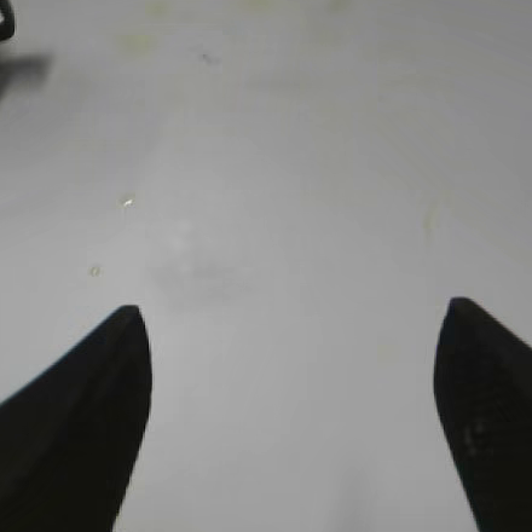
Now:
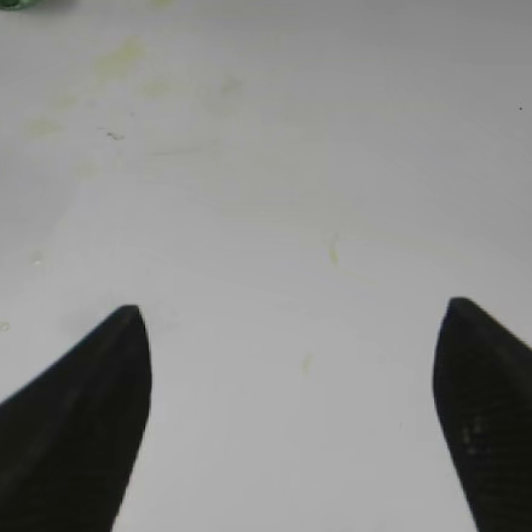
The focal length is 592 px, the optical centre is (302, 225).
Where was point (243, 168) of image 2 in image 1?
[344, 112]
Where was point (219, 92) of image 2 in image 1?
[325, 12]
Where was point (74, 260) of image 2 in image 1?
[163, 204]
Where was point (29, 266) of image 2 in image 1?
[120, 206]
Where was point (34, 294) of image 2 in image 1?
[124, 237]
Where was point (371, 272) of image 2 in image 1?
[470, 253]
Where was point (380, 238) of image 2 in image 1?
[485, 214]
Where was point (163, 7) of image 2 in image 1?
out of view
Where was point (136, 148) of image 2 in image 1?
[231, 76]
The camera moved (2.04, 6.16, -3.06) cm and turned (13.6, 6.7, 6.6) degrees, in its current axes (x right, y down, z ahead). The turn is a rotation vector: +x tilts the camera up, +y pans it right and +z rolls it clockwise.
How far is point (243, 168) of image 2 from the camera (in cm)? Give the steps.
Match in image 1: (344, 112)
Lens distortion: small
Without the rotation = (344, 112) rotated by (-13.6, -6.7, -6.6) degrees = (269, 254)
Disparity in y = 254 - 168 = 86 px
Pixels from centre = 254 - 225 = 29 px
Depth = (focal length * move down - pixels from centre * move ahead) / disparity = (592 * 6.16 - 29 * (-3.06)) / 86 = (3646.72 - (-88.74)) / 86 = 3735.46 / 86 = 43.4 cm
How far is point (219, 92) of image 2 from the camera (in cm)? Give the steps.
Match in image 1: (325, 12)
Lens distortion: small
Without the rotation = (325, 12) rotated by (-13.6, -6.7, -6.6) degrees = (241, 163)
Disparity in y = 163 - 92 = 71 px
Pixels from centre = 163 - 225 = -62 px
Depth = (focal length * move down - pixels from centre * move ahead) / disparity = (592 * 6.16 - (-62) * (-3.06)) / 71 = (3646.72 - 189.72) / 71 = 3457 / 71 = 48.7 cm
